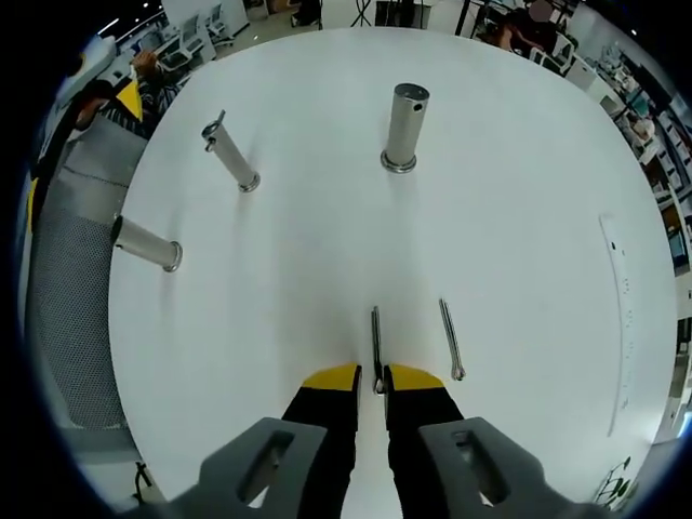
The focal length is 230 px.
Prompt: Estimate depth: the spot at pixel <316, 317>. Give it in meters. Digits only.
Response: 0.131

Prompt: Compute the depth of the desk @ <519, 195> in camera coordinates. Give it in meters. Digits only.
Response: 0.153

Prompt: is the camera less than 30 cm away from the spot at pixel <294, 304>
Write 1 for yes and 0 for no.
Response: 1

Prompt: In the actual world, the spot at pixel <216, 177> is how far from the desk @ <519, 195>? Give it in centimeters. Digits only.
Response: 25.9

